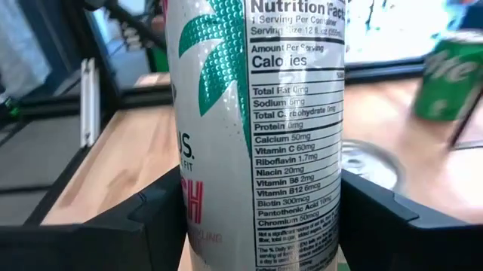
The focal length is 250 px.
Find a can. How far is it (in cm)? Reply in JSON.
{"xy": [256, 129], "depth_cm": 6.5}
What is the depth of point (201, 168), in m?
0.07
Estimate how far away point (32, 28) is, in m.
2.15
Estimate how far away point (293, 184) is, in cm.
6.8
